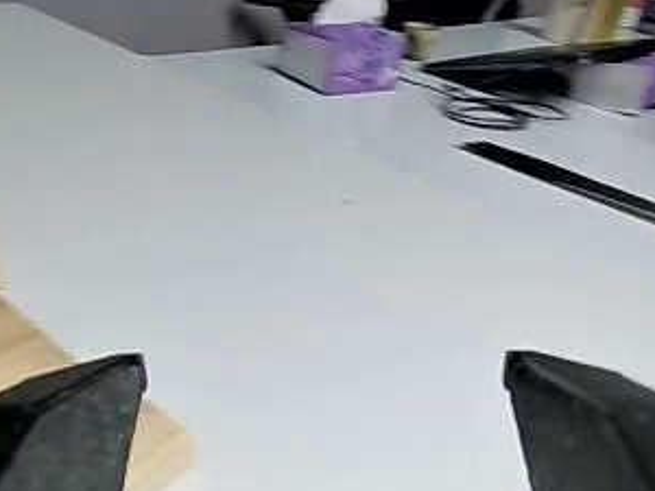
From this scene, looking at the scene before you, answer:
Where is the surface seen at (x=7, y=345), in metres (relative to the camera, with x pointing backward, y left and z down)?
(-0.291, 0.139, 0.044)

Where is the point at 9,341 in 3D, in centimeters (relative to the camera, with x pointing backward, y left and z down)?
(-29.4, 14.0, 4.3)

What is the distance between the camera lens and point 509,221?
0.531 metres

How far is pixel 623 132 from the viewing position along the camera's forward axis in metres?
0.795

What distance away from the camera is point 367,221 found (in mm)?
497

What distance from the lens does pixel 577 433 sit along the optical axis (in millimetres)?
74

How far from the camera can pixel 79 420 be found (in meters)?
0.079

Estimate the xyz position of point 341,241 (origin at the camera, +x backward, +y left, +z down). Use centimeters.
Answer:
(-46.4, -1.0, -0.2)

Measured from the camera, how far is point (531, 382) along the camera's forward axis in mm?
89

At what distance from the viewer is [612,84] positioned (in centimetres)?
86.8

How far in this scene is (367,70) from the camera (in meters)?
0.804

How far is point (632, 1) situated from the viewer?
3.728 ft
